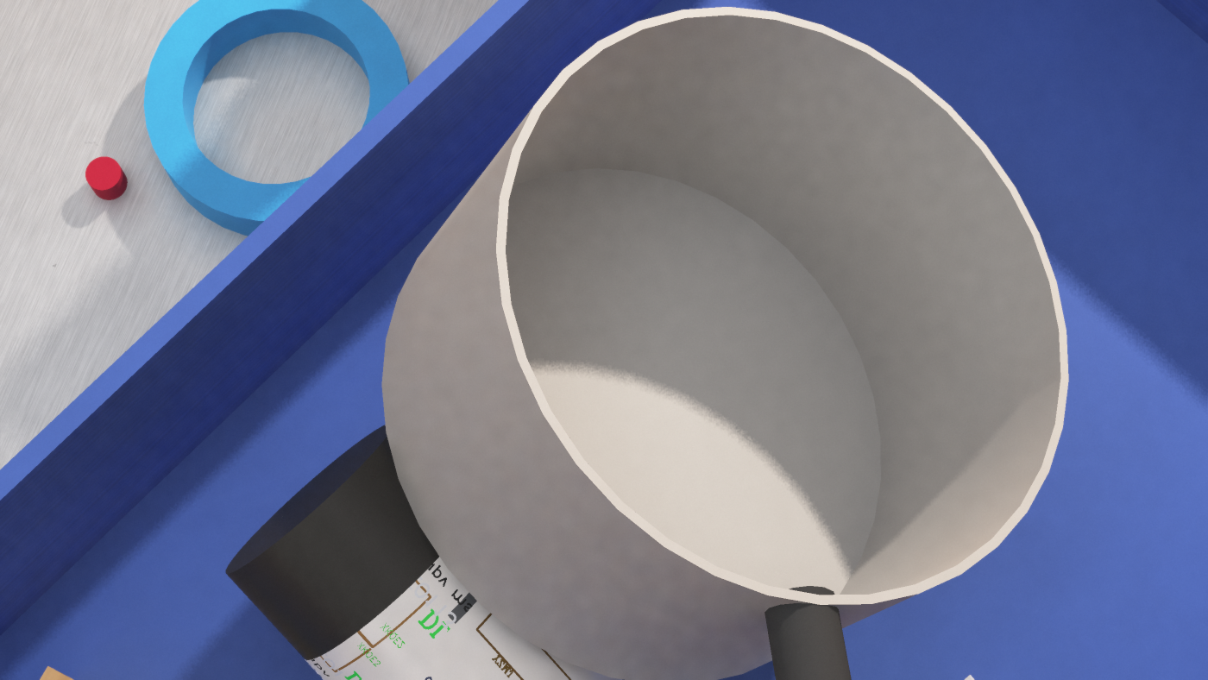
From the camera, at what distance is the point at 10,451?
2.975 ft

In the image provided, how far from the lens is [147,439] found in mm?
852

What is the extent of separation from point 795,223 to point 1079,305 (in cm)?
14.7

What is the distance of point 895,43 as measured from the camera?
94.7 cm

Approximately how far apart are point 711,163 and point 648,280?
49 millimetres

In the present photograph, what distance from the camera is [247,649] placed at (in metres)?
0.88

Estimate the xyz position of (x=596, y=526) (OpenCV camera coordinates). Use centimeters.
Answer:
(-0.2, 5.5, 66.7)

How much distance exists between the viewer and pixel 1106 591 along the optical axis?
88.5 centimetres

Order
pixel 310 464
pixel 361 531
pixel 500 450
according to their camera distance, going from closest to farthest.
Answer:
pixel 500 450 < pixel 361 531 < pixel 310 464

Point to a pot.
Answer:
[725,354]

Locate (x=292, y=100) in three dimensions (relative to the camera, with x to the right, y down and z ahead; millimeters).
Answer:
(-129, -100, 946)

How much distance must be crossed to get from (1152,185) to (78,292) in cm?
44.0

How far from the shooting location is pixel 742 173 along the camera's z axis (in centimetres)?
82.8

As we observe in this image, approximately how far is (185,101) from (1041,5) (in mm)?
357

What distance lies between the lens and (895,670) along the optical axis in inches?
34.55

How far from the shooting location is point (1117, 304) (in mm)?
916

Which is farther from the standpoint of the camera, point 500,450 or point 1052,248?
point 1052,248

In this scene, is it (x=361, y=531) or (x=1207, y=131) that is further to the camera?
(x=1207, y=131)
